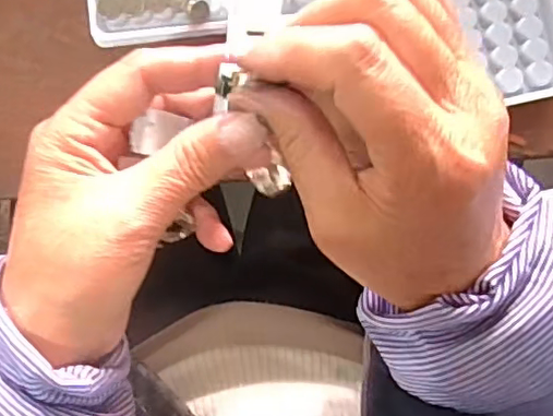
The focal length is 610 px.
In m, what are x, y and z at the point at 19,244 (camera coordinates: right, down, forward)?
(-0.097, 0.014, 0.221)

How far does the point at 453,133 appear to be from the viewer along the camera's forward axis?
0.628ft

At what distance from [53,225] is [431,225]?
0.433 feet

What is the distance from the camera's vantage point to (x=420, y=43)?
0.637ft

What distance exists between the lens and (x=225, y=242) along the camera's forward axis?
259mm

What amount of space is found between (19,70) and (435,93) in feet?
0.70

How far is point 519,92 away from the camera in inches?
13.09

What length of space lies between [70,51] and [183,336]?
8.21 inches

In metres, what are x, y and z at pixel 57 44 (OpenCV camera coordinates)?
(-0.113, -0.084, 0.301)

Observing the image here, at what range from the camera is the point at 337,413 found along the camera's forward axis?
0.31m

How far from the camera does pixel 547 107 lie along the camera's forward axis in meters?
0.34

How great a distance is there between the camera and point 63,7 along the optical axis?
30.2 cm

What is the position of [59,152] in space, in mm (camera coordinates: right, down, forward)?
(-82, -21, 223)

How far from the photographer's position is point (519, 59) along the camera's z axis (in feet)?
1.09

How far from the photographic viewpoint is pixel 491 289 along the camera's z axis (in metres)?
0.23
